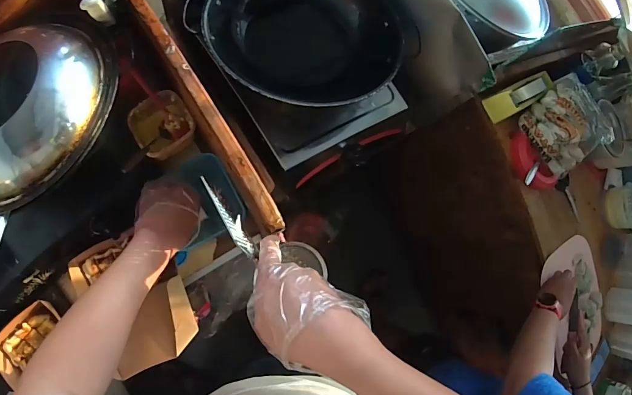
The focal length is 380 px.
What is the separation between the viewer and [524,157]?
0.690 meters

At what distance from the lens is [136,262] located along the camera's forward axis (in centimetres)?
40.0

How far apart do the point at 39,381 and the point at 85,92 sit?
0.366 m

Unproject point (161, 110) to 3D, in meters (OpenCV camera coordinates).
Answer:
(-0.256, -0.158, 0.598)

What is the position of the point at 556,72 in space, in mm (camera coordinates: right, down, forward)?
(537, -303, 680)

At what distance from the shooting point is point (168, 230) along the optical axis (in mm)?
458

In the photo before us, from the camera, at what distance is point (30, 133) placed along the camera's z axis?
15.74 inches

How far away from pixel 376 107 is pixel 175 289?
1.579 ft

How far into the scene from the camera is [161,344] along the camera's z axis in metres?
0.486

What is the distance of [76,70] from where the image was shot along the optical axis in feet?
1.391

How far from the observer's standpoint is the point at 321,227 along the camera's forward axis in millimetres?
911

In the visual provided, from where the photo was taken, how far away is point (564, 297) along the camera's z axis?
2.063 ft

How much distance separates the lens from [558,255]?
725mm

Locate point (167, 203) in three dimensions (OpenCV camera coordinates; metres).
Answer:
(-0.196, 0.004, 0.473)
